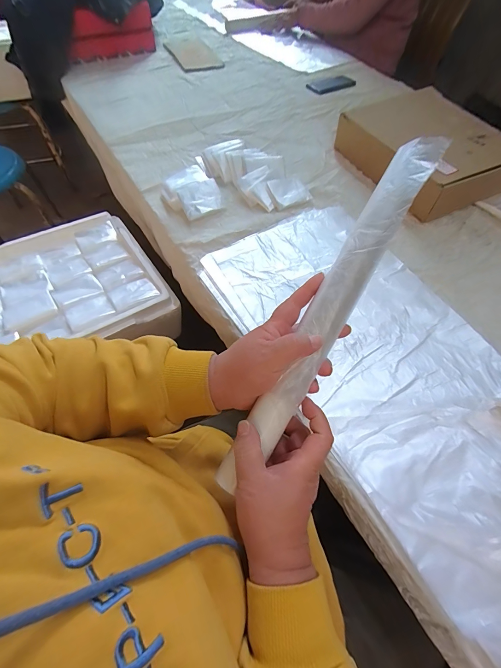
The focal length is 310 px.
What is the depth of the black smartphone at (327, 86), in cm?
93.8
